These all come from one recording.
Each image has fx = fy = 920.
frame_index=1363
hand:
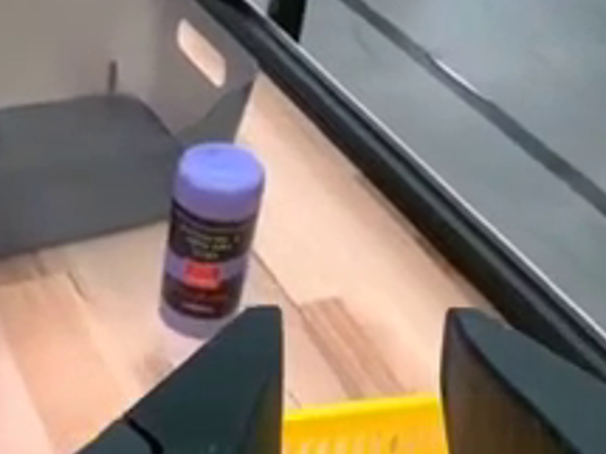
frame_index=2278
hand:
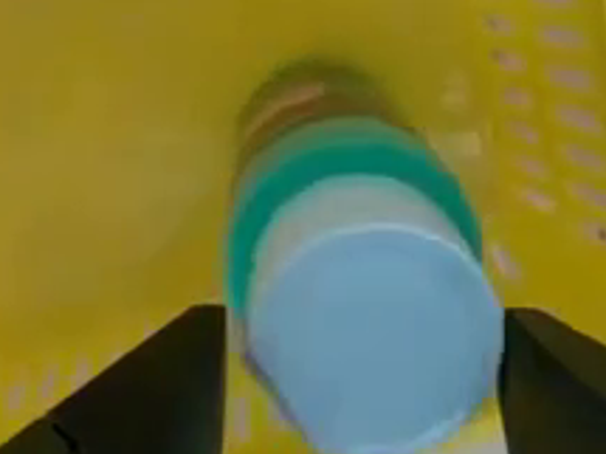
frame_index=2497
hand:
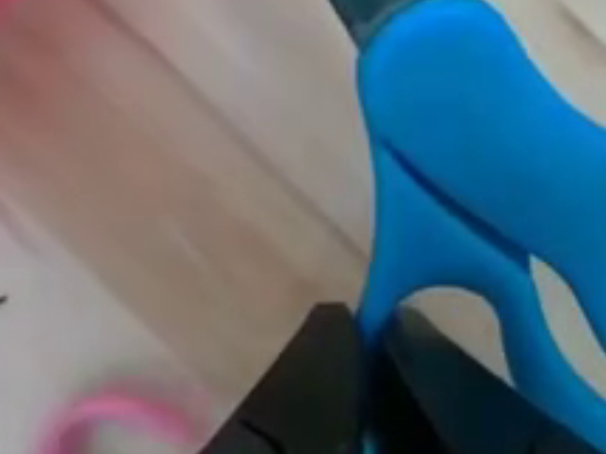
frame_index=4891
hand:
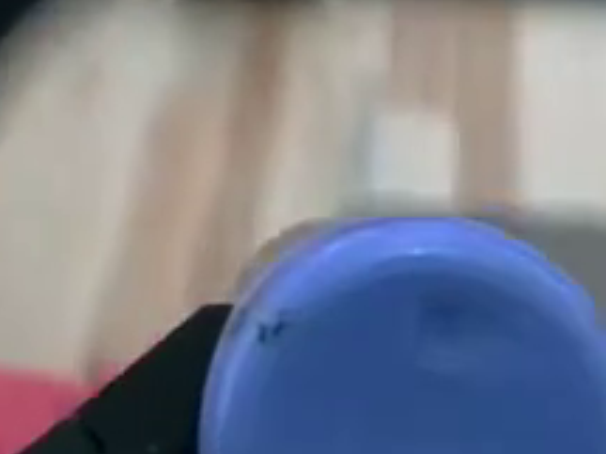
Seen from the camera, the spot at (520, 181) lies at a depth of 50 cm.
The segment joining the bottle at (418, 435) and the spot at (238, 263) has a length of 41 cm.
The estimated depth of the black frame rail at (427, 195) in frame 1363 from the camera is 51 cm.
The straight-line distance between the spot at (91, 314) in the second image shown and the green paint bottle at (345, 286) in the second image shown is 12 cm.
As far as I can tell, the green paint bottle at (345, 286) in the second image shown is 9 cm from the camera.
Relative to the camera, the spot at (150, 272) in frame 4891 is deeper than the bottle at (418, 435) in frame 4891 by 41 cm.
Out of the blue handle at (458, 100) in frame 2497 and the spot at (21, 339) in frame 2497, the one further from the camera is the spot at (21, 339) in frame 2497.
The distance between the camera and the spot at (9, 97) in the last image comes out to 55 cm.
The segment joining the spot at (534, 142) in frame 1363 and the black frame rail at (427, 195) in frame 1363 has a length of 198 cm.
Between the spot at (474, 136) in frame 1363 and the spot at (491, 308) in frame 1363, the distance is 196 cm.
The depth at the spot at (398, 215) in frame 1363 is 52 cm.
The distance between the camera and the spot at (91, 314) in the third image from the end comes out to 20 cm.
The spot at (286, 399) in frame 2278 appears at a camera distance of 10 cm.
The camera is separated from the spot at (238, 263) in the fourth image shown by 48 cm.
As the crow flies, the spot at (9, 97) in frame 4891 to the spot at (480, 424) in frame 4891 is 53 cm.
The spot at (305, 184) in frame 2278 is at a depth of 12 cm.
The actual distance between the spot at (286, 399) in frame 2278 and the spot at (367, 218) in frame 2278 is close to 2 cm.
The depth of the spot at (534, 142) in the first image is 241 cm.
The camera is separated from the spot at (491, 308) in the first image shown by 47 cm.
